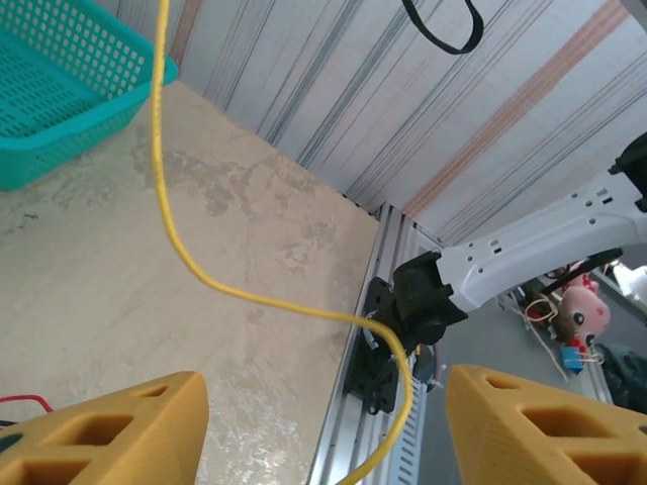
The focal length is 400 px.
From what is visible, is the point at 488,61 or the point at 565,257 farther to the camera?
the point at 488,61

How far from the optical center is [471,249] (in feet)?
1.40

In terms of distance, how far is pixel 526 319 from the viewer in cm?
77.4

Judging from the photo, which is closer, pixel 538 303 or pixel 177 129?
pixel 177 129

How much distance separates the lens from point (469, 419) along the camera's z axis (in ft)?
0.26

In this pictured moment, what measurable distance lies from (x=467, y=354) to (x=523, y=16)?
506mm

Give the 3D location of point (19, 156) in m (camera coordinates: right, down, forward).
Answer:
(-0.261, -0.073, 0.340)

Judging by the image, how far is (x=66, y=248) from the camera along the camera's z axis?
39.6 cm

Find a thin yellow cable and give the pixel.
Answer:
(203, 278)

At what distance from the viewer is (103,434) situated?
7.3cm

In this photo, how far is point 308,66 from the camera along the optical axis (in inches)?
26.12

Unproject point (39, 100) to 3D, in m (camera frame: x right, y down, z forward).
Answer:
(-0.344, -0.172, 0.480)

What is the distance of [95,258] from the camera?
406 mm

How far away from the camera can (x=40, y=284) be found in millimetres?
363

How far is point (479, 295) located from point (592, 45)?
0.42 m

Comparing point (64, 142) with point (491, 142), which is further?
point (491, 142)

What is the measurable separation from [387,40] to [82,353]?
22.89 inches

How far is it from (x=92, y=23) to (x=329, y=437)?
57.0 cm
